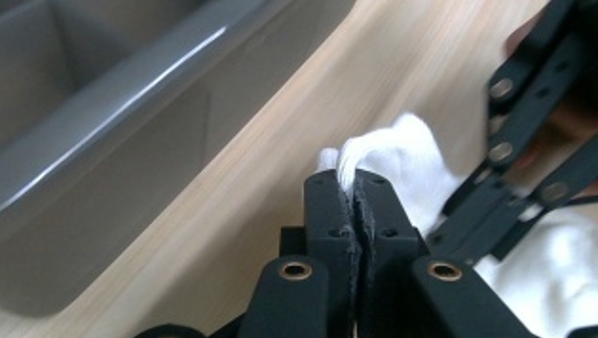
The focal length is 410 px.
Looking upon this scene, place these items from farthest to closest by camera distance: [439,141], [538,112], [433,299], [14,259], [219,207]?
[439,141] → [219,207] → [538,112] → [14,259] → [433,299]

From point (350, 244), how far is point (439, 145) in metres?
0.134

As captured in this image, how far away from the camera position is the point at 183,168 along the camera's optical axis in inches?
5.47

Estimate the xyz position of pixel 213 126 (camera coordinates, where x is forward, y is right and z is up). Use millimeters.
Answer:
(140, -29, 14)

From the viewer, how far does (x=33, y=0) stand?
0.405 feet

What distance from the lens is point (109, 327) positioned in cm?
12.6

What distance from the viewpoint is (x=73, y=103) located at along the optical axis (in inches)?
2.84

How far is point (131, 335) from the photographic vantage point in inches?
4.97

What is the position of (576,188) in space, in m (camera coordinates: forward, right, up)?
(0.125, 0.086, -0.006)

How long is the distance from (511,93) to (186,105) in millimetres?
106

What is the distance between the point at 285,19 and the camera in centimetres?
13.8

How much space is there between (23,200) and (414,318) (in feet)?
0.215

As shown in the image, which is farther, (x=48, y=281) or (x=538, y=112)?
(x=538, y=112)

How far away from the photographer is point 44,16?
128 millimetres

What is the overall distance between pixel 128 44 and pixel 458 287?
0.111 meters

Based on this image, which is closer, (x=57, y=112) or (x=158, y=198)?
(x=57, y=112)

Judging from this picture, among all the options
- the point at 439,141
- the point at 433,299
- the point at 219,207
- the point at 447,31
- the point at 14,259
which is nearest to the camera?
the point at 433,299

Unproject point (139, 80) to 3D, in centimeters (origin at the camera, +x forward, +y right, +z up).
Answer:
(7.8, -3.0, 1.6)

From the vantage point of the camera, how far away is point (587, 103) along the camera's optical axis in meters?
0.152

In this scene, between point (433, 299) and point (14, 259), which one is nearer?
point (433, 299)

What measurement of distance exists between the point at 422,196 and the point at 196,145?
0.277 ft

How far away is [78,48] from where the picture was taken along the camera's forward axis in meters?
0.136
